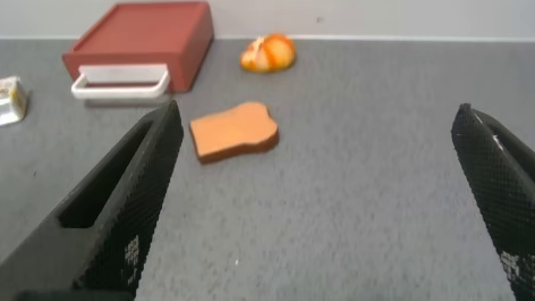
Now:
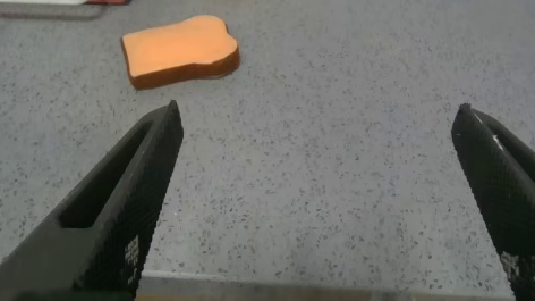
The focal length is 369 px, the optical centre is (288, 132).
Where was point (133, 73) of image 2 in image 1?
[199, 153]
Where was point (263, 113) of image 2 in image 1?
[299, 181]
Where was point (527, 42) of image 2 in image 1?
[520, 110]
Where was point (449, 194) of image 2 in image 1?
[446, 246]
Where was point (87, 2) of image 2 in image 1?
[161, 94]
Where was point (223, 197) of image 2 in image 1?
[271, 249]
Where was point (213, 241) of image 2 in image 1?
[265, 283]
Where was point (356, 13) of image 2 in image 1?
[372, 90]
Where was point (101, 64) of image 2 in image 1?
hidden
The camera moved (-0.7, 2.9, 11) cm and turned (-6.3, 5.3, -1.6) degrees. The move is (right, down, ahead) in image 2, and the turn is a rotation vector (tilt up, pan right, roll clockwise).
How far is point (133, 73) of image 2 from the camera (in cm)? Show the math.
Match in image 1: (199, 153)
Lens distortion: small
Without the rotation = (199, 153) rotated by (6.3, -5.3, 1.6) degrees = (162, 109)
Parallax in y = 109 − 73 = 36 px
Pixels from centre = 109 − 132 = -23 px
Depth = (focal length × move down − pixels from centre × move ahead) ÷ parallax = (369 × 2.9 − (-23) × 11) ÷ 36 = (1070.1 − (-253)) ÷ 36 = 1323.1 ÷ 36 = 36.8 cm
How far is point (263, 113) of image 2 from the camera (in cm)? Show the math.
Match in image 1: (299, 181)
Lens distortion: small
Without the rotation = (299, 181) rotated by (6.3, -5.3, 1.6) degrees = (264, 140)
Parallax in y = 140 − 113 = 27 px
Pixels from centre = 140 − 132 = 8 px
Depth = (focal length × move down − pixels from centre × move ahead) ÷ parallax = (369 × 2.9 − 8 × 11) ÷ 27 = (1070.1 − 88) ÷ 27 = 982.1 ÷ 27 = 36.4 cm
